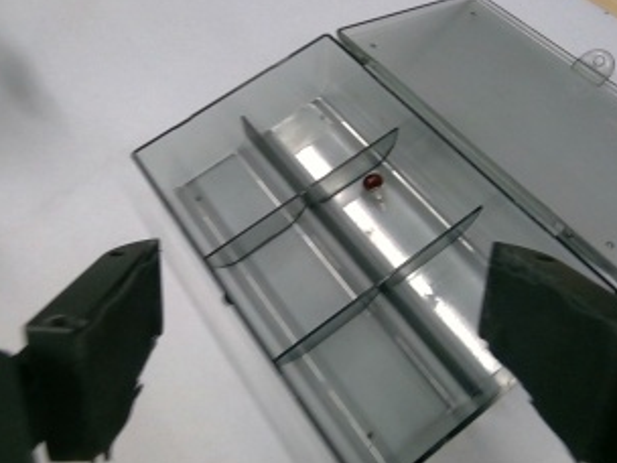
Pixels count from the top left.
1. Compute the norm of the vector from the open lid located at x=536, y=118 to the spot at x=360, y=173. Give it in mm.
107 millimeters
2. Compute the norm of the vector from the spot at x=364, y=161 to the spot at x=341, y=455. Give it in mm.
142 millimeters
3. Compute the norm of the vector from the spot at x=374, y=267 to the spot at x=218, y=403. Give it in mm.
100 millimeters
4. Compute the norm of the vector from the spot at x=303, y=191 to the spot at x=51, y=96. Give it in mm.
205 millimeters
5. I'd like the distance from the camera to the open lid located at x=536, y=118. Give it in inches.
10.1 inches
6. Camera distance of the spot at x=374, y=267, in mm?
225 millimeters
